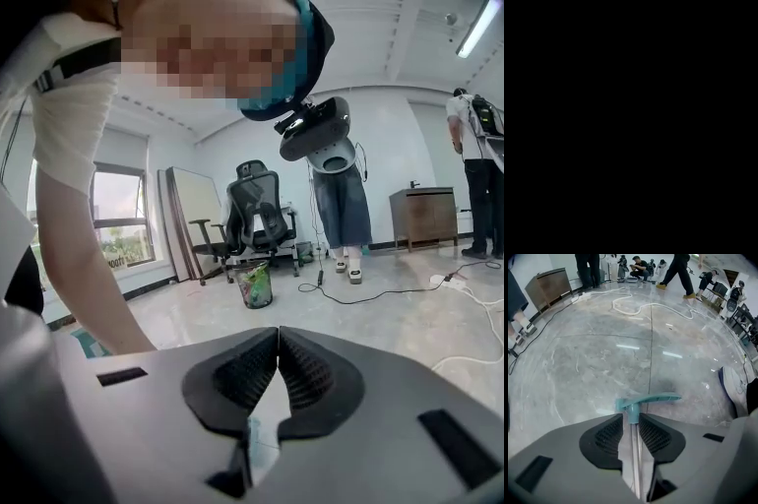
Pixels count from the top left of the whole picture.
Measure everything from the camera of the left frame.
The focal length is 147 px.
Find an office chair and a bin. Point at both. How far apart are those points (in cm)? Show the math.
Office chair: at (261, 221), depth ≈ 141.1 cm
Bin: at (252, 287), depth ≈ 92.3 cm
Gap in the image plane ≈ 51.4 cm
Depth gap = 141.1 - 92.3 = 48.8 cm
Straight-line distance = √(gap in the image plane² + depth gap²) = √(51.4² + 48.8²) = 70.9 cm
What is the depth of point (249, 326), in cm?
73.6
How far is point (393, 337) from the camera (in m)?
0.42
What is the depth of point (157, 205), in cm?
199.5
